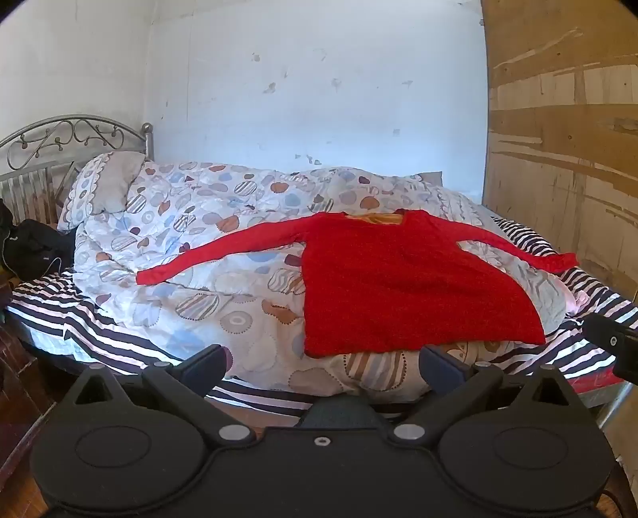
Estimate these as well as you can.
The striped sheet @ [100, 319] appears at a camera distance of 49.7 cm.
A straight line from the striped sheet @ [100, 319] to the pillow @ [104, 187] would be 63.5 cm long.
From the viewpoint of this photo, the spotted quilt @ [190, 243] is 72.1 cm away.
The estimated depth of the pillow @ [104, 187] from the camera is 84.6 cm.
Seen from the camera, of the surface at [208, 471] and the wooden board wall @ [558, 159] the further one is the wooden board wall @ [558, 159].
